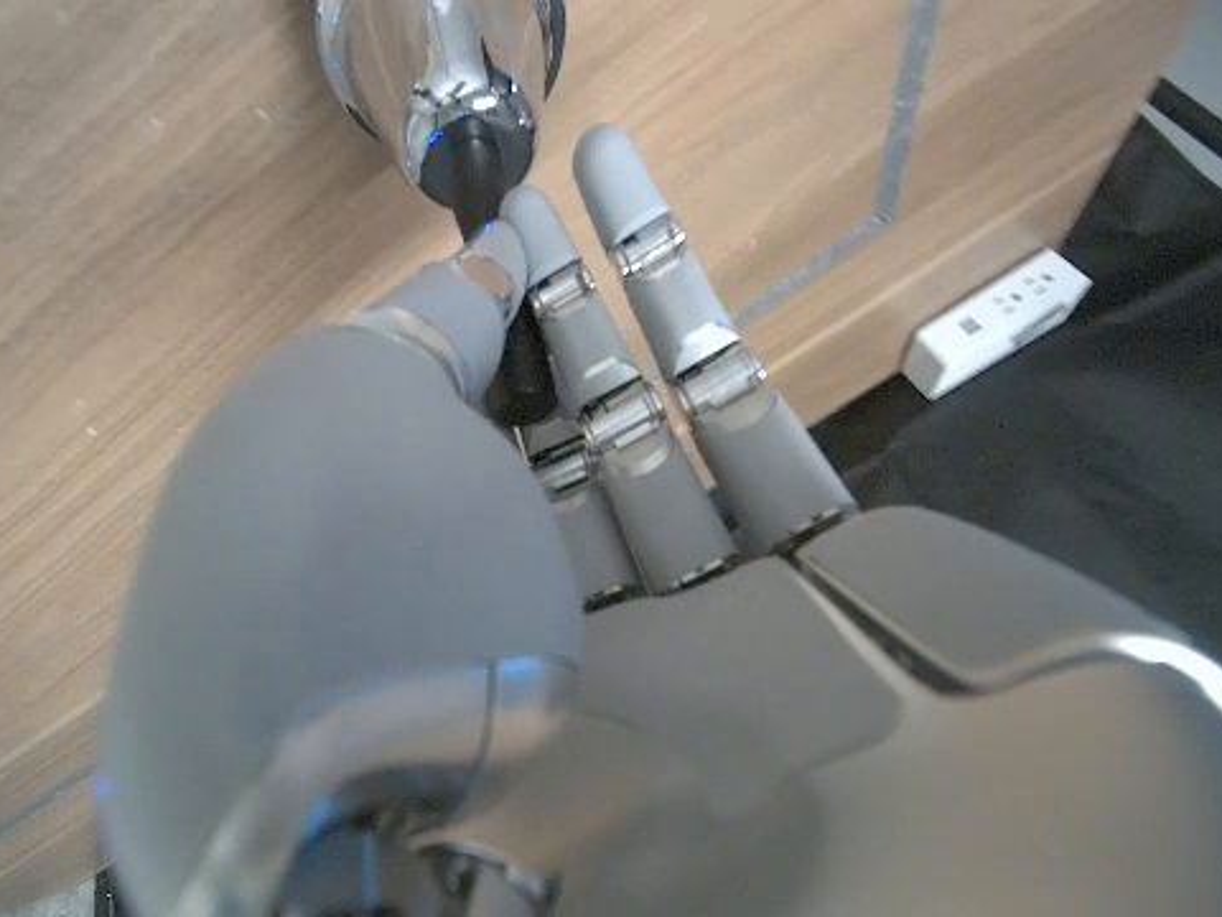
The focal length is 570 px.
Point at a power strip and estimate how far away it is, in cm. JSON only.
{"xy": [1004, 312], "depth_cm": 53.8}
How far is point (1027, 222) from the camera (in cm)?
49.2
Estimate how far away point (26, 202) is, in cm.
19.3
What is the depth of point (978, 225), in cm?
46.4
